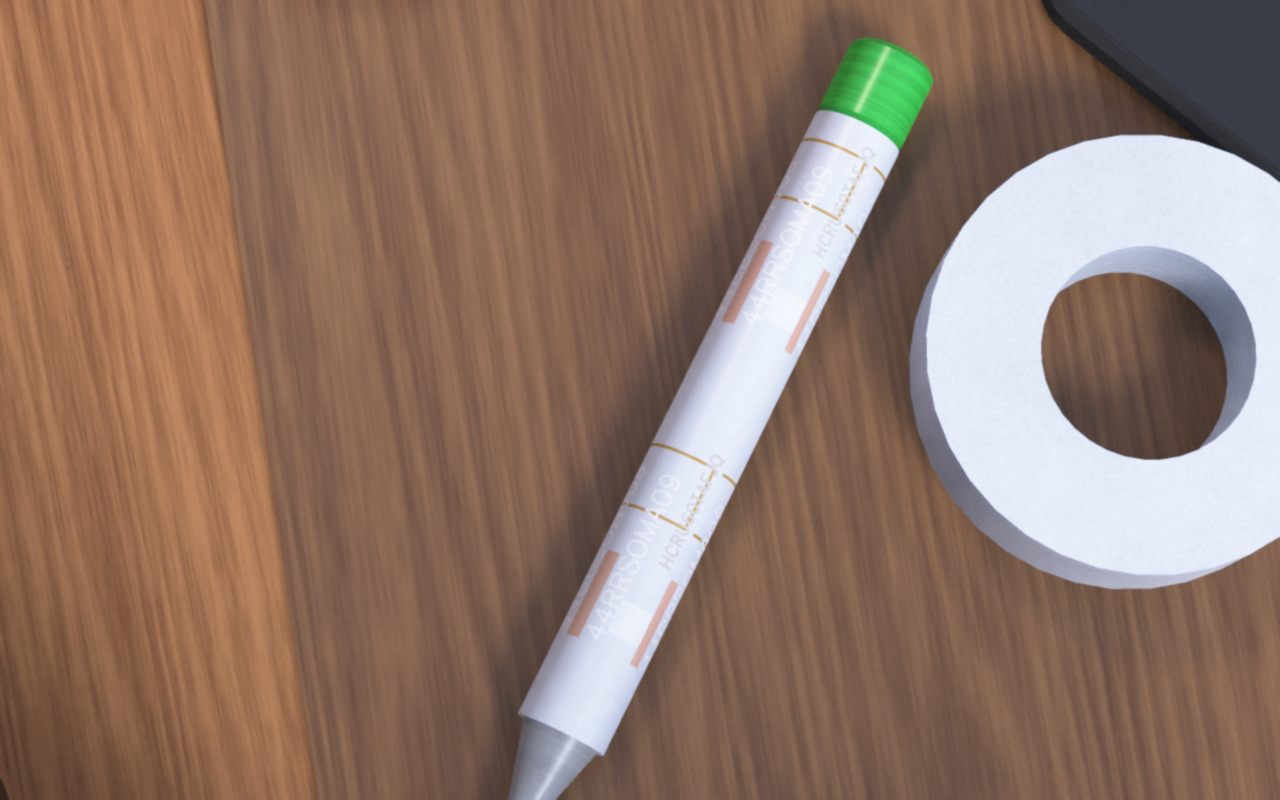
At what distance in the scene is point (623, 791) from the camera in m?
0.493

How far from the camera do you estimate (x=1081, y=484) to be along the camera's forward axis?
0.484 meters

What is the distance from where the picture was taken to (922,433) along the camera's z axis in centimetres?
50.1

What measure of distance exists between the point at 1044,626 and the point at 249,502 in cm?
12.1

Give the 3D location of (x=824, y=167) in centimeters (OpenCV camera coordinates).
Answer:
(2.8, -3.5, 49.6)

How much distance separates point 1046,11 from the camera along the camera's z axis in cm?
51.4

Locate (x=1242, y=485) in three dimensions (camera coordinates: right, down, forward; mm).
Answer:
(88, 12, 486)

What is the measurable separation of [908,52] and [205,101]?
4.22 inches

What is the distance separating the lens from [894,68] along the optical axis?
49.9 centimetres

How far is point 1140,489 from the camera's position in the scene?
485mm

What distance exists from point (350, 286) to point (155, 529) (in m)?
0.047

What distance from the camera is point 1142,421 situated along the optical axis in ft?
1.660

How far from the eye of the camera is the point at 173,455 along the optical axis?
0.499m

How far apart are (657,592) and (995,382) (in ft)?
0.191
